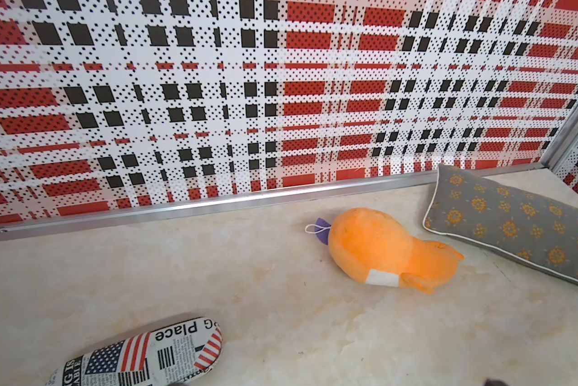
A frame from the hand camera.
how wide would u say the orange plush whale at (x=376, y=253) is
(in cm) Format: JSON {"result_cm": 8.3}
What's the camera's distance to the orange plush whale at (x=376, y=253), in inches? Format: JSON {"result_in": 15.8}
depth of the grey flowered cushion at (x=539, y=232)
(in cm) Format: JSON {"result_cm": 51.9}
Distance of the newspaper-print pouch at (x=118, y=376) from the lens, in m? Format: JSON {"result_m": 0.306}
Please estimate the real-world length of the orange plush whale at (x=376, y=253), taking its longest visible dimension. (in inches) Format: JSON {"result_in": 7.2}
